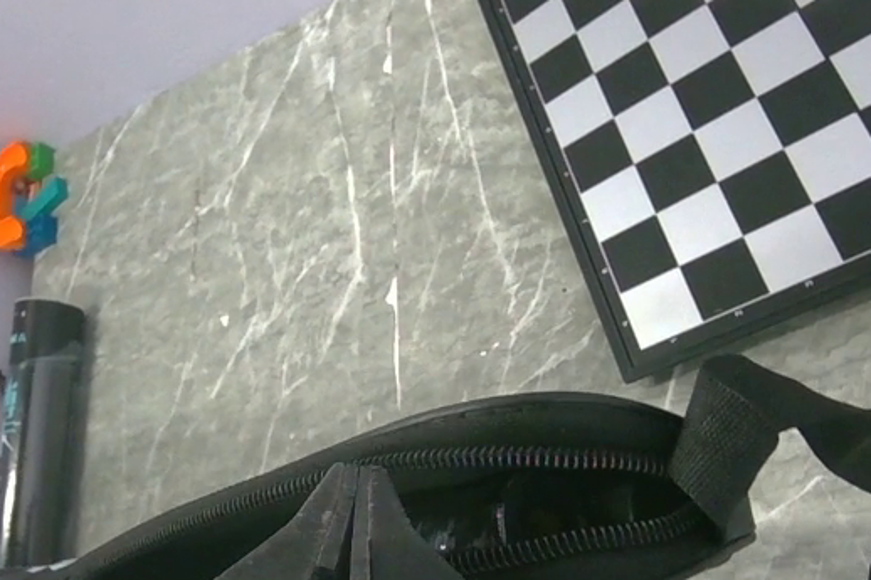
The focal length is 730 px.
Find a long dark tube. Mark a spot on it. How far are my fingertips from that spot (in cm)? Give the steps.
Where the fingertips would meet: pixel (356, 478), depth ≈ 14.9 cm
Long dark tube: pixel (37, 431), depth ≈ 70.6 cm
Ahead = object depth - fingertip depth = 70.6 - 14.9 = 55.7 cm
Right of the fingertips ≈ -33.1 cm
Down from the fingertips ≈ 2.5 cm
Straight-line distance = √(ahead² + right² + down²) = √(55.7² + (-33.1)² + 2.5²) = 64.8 cm
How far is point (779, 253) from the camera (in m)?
0.38
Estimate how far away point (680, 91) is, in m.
0.42
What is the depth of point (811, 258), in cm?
37.1
